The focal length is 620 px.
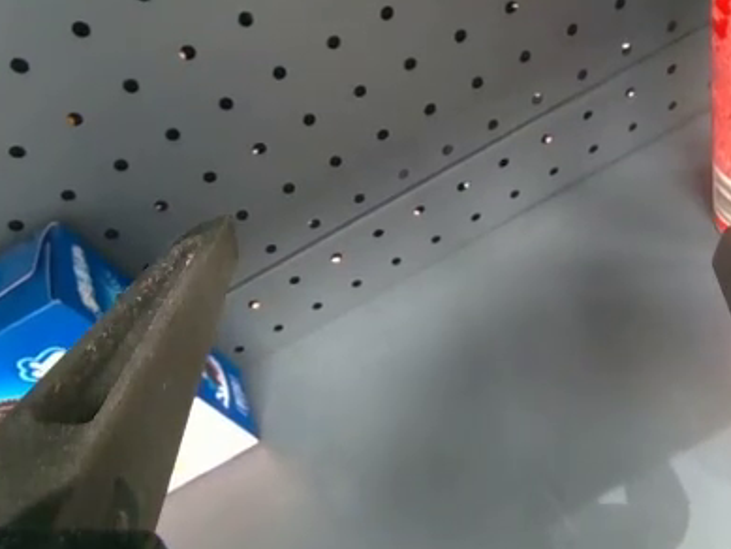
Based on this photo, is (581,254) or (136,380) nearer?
(136,380)

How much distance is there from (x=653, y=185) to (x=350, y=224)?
0.559ft

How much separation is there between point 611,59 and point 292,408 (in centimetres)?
25.0

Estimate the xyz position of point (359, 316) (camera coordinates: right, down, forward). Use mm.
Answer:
(-2, 25, 365)

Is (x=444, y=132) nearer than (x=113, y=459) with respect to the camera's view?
No

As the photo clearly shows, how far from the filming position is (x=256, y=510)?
1.071 ft

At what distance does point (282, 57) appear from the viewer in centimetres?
25.5

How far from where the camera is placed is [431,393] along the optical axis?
1.061 feet

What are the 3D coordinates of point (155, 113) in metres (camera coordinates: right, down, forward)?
(-0.083, -0.064, 0.258)

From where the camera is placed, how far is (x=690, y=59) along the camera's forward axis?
0.310m

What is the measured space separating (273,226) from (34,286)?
0.105 metres

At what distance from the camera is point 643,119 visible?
1.077ft

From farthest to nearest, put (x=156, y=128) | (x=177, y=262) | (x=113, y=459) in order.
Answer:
(x=156, y=128) > (x=177, y=262) > (x=113, y=459)

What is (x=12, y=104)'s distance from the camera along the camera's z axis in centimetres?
24.2

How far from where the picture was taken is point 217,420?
326 mm

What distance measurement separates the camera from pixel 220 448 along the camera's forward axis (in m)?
0.342

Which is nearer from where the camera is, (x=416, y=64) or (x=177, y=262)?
(x=177, y=262)

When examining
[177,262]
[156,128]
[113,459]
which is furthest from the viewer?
[156,128]

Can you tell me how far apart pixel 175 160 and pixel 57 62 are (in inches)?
2.23

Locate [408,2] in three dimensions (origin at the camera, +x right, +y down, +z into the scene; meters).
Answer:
(0.018, -0.111, 0.253)

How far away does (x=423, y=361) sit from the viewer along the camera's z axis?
0.334m

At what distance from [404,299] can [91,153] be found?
17.7 centimetres

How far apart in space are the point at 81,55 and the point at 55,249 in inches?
3.19
